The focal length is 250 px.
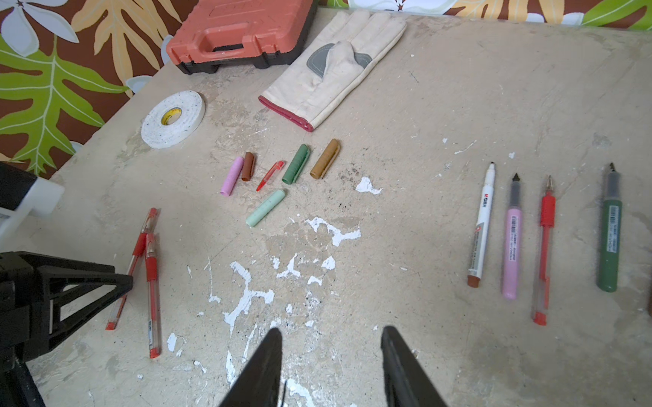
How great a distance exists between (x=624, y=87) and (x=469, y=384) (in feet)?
1.158

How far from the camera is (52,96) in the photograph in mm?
476

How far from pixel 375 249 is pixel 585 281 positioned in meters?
0.178

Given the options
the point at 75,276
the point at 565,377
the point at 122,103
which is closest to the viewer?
the point at 565,377

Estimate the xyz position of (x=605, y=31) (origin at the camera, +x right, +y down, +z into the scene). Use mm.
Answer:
(366, -210, 324)

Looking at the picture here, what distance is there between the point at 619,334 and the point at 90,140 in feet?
2.579

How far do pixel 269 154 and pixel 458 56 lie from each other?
30.8 cm

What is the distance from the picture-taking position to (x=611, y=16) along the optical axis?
339 millimetres

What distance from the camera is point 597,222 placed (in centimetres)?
23.1

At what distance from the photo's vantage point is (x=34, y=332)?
0.686 ft

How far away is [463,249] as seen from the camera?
0.250 m

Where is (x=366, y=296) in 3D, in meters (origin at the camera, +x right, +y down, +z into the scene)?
(0.040, 0.086, 0.253)

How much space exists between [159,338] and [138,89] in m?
0.548

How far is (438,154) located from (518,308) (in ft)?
0.541

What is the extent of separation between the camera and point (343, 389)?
225 mm

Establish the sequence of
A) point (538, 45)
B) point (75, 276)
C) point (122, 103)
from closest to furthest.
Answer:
point (75, 276), point (538, 45), point (122, 103)

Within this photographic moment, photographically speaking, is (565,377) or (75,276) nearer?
(565,377)

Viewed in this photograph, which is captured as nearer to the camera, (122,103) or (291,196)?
(291,196)

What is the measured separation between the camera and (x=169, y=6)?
1.898ft

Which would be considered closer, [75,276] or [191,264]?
[75,276]

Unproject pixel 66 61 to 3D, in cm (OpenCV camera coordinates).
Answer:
(-48.6, -24.9, 47.5)

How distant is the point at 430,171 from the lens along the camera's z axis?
295 mm

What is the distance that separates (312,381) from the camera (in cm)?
23.4
